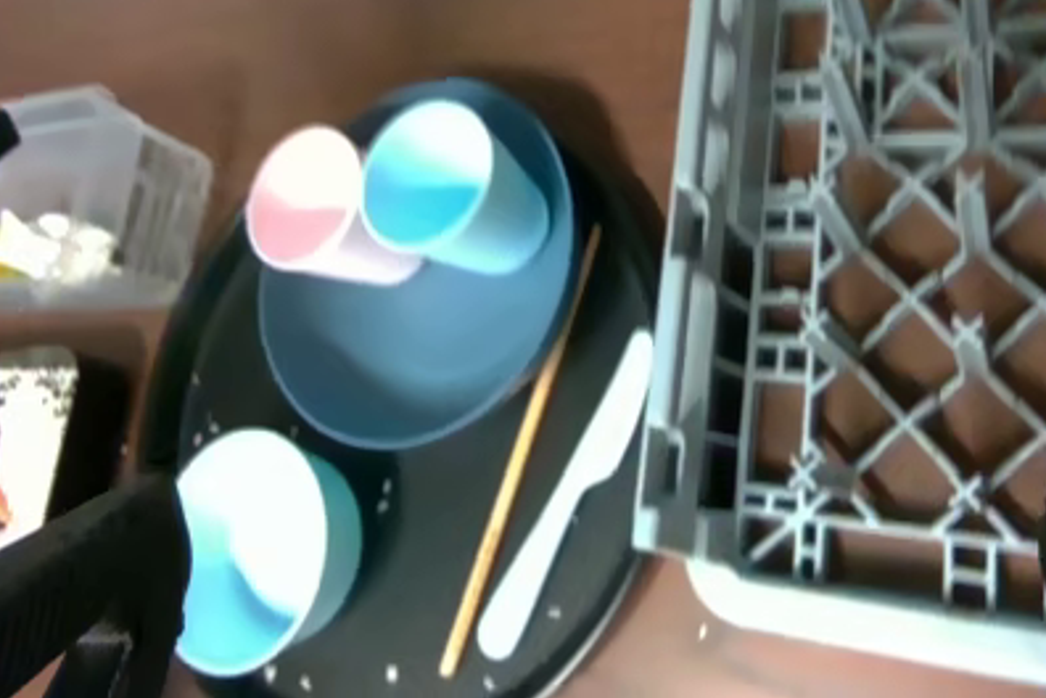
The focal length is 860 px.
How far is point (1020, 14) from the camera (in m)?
0.395
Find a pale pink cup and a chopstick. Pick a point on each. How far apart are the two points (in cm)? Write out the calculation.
Pale pink cup: at (307, 228), depth ≈ 45.9 cm
Chopstick: at (513, 482), depth ≈ 43.9 cm
Difference in the image plane ≈ 17.2 cm
Depth difference = 45.9 - 43.9 = 2.0 cm
Total distance = √(difference in the image plane² + depth difference²) = √(17.2² + 2.0²) = 17.3 cm
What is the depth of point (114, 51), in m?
0.718
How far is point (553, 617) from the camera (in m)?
0.412
